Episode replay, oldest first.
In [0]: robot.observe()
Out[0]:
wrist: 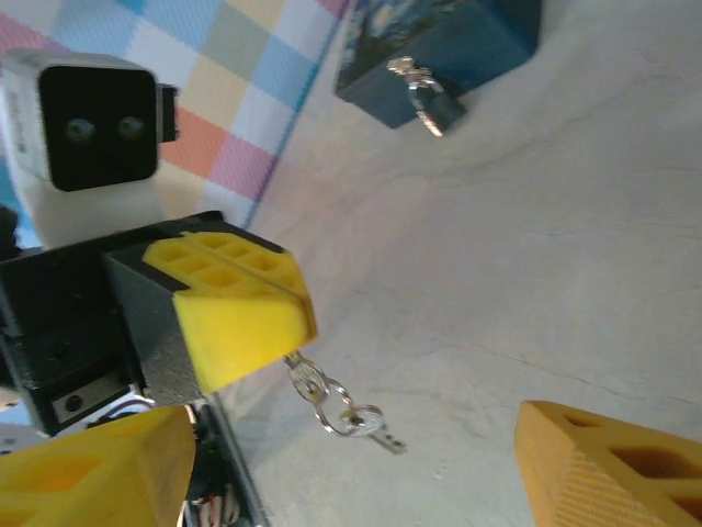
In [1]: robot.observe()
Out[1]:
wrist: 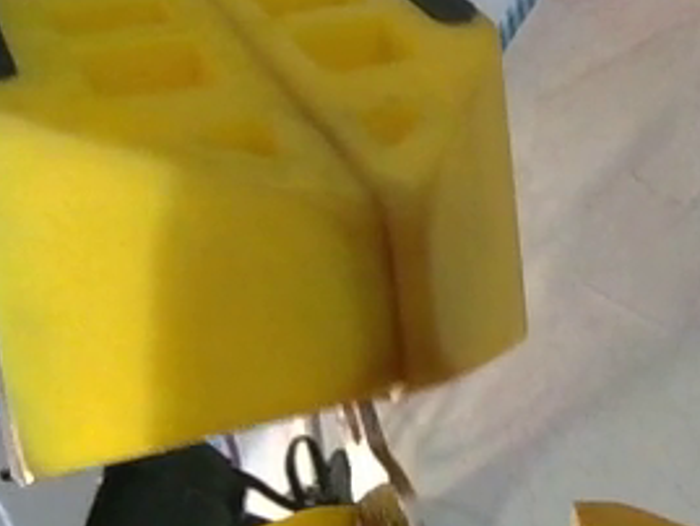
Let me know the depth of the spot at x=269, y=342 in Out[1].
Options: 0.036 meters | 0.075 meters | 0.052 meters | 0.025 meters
0.075 meters

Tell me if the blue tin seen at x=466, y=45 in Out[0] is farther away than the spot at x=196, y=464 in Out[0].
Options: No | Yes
No

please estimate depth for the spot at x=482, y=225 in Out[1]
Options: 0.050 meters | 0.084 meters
0.084 meters

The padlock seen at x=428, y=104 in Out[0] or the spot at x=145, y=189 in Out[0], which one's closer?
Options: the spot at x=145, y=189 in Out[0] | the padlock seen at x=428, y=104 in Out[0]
the spot at x=145, y=189 in Out[0]

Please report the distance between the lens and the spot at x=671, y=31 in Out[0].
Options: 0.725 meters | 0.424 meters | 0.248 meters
0.248 meters

